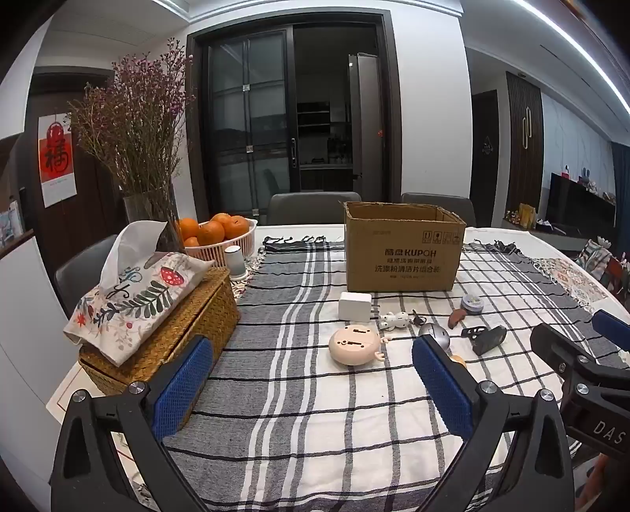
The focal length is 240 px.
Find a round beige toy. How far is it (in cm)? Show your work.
Pixel: (353, 345)
Endpoints: (329, 340), (379, 349)
Apparent size = √((379 − 329)² + (349 − 340)²) = 51 px
Actual size ≈ 6.9 cm
Distance = focal length × actual size / apparent size = 240 × 6.9 / 51 = 32.5 cm
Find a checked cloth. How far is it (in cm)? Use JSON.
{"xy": [287, 427], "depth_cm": 23.4}
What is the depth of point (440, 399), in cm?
7.6
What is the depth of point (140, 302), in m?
0.237
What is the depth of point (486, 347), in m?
0.293
